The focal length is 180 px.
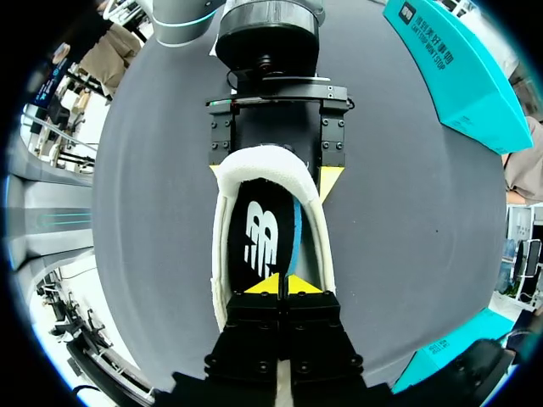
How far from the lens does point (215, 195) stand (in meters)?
0.190

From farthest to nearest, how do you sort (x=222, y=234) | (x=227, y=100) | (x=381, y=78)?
(x=381, y=78) → (x=227, y=100) → (x=222, y=234)

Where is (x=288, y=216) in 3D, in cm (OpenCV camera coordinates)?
(0.3, 0.5, 11.6)

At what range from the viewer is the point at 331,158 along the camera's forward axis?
0.467 ft

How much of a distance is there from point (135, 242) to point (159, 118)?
0.191m

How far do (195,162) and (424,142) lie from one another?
1.006ft

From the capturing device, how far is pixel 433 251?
0.182 m

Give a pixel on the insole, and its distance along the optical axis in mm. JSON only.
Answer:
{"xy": [260, 232], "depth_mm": 118}

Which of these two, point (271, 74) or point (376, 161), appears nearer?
point (271, 74)

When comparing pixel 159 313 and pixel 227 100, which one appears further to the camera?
pixel 159 313

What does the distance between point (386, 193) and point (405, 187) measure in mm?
32

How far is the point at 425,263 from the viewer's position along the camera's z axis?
18.2cm

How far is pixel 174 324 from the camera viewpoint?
0.194 metres

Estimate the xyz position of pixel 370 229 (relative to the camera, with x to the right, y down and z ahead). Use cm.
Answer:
(9.7, 2.3, 18.5)

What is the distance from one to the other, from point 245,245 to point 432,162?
0.848 feet

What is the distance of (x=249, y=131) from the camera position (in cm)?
18.9

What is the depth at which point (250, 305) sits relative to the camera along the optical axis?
0.077 metres

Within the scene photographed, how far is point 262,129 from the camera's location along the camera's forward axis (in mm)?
188
